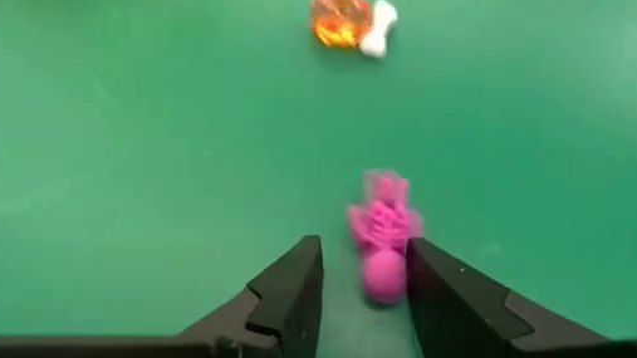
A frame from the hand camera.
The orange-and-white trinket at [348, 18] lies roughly 0.091 m from the fingertips.
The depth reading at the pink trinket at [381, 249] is 0.113 m.
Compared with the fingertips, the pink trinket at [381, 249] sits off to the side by 0.004 m to the right.
